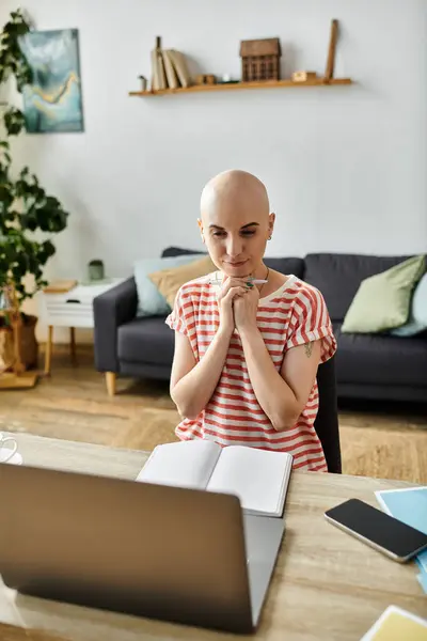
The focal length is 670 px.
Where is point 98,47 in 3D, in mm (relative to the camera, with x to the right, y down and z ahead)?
(-691, -1641, 4020)

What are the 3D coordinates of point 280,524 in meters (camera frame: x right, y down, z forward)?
(0.10, 0.31, 1.03)

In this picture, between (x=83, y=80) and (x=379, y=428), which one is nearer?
(x=379, y=428)

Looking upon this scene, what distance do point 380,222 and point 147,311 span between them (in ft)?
4.66

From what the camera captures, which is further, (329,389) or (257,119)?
(257,119)

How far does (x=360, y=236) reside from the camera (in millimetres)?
3875

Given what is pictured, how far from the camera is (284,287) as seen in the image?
141 centimetres

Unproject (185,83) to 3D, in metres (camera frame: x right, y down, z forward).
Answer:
(-0.16, -1.34, 3.79)

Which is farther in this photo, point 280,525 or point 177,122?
point 177,122

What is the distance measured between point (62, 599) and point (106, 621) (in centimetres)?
7

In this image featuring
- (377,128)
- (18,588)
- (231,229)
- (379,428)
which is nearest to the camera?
(18,588)

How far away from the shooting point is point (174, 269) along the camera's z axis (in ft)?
12.0

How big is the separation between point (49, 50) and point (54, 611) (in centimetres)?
389

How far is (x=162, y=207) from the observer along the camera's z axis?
4.15m

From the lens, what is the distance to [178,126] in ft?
13.1

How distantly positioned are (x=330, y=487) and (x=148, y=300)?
2622 mm

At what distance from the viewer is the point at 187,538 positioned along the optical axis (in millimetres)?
744

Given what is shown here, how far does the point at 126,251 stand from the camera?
428cm

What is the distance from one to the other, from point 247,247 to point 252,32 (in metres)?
2.88

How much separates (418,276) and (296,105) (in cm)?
122

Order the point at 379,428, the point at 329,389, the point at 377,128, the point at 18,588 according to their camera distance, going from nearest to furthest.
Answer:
the point at 18,588 < the point at 329,389 < the point at 379,428 < the point at 377,128

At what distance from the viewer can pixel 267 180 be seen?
3.94 m

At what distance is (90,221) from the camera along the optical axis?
430 centimetres
